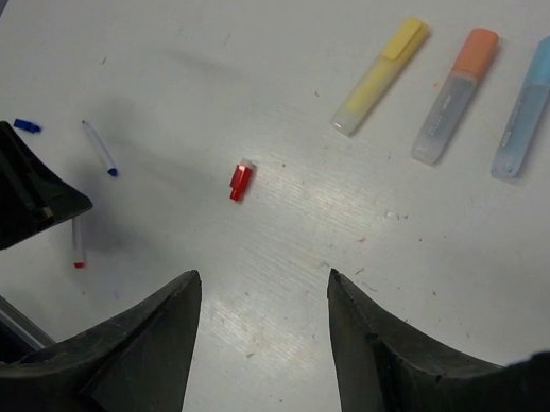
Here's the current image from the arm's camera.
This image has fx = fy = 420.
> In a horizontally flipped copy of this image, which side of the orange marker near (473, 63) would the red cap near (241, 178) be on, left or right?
right
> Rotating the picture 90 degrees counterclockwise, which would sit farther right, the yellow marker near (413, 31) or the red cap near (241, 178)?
the red cap
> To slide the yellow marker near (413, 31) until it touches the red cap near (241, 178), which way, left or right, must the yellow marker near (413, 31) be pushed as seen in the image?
left
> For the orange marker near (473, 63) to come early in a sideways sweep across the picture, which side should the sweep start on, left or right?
right
